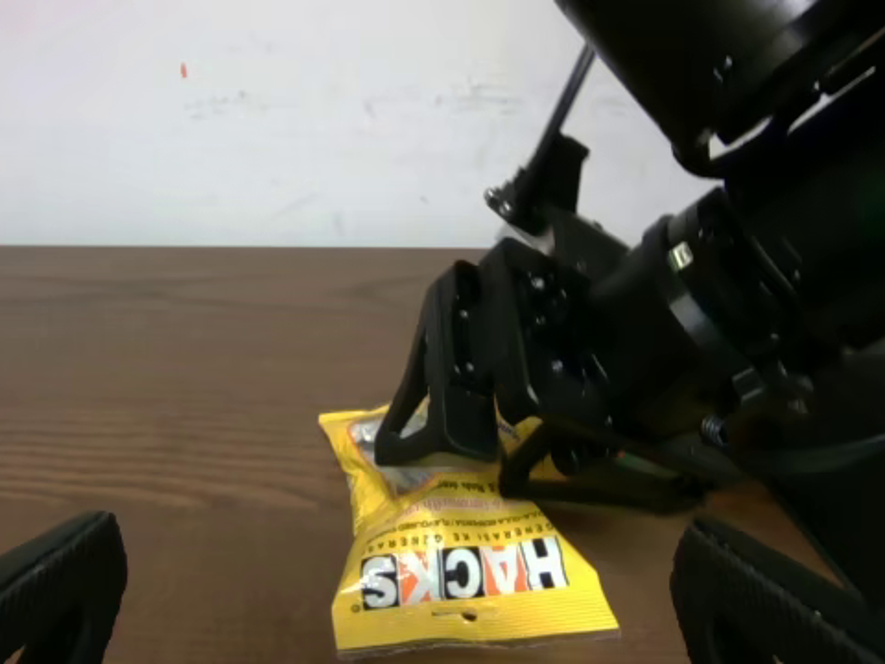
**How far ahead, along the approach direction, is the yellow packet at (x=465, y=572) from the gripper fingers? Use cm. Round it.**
10 centimeters.

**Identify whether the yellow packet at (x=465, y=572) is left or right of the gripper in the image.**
Right.

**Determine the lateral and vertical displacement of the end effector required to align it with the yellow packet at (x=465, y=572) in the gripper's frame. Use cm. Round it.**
3 centimeters to the right / 12 centimeters down.

